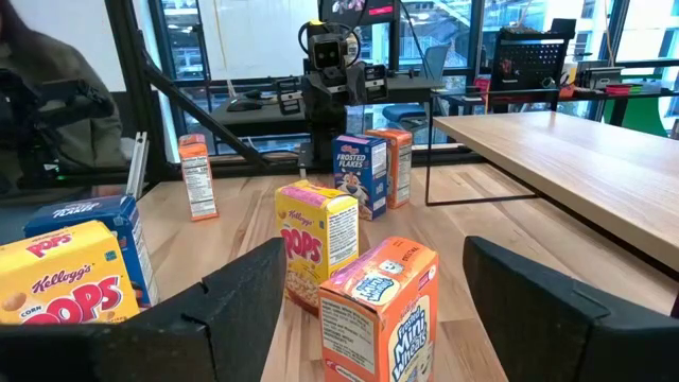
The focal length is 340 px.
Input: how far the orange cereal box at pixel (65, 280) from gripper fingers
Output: Estimated at 24.8 cm.
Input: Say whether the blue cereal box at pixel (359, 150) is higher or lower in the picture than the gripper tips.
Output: The blue cereal box at pixel (359, 150) is higher in the picture.
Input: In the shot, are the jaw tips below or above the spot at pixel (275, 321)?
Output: The jaw tips appear above the spot at pixel (275, 321) in the shot.
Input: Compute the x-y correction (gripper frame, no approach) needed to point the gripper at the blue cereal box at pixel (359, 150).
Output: Move 0.8 cm right and 6.3 cm down.
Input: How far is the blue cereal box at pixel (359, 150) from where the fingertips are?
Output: 39.8 cm.
